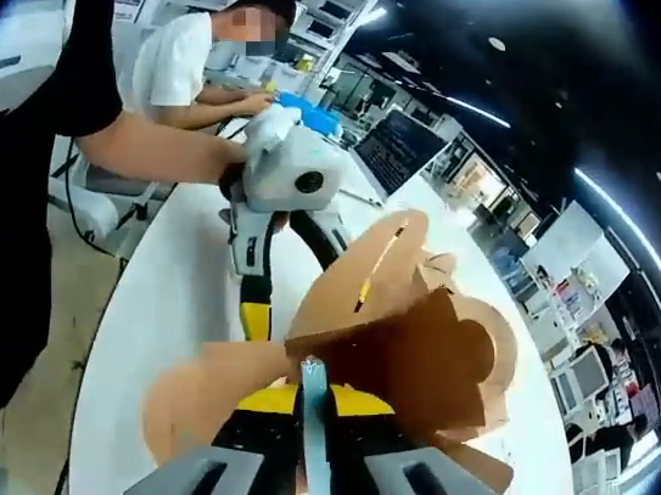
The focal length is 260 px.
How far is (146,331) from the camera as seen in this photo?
6.93 inches

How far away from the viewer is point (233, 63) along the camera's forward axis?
1.658 metres

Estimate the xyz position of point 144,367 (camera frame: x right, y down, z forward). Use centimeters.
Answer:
(-15.3, 9.7, 15.3)

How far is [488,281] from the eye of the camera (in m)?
0.823

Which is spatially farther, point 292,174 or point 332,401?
point 292,174

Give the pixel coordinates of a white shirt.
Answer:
(183,63)

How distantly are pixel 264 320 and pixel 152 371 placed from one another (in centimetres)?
11.1

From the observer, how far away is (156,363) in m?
0.162

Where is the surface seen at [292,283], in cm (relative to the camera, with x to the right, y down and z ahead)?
(-4.7, 4.6, 31.8)

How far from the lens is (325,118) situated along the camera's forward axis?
1.012m

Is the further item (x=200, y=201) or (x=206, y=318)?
(x=200, y=201)

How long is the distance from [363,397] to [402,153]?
709 mm

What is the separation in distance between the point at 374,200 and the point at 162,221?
1.693ft

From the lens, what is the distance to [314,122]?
1001mm

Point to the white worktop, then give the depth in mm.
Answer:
[152, 325], 184 mm

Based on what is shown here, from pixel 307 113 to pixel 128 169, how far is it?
0.897 meters

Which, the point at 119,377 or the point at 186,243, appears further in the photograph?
the point at 186,243

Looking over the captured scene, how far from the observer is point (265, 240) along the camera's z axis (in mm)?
210

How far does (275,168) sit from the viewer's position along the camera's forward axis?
0.184 m
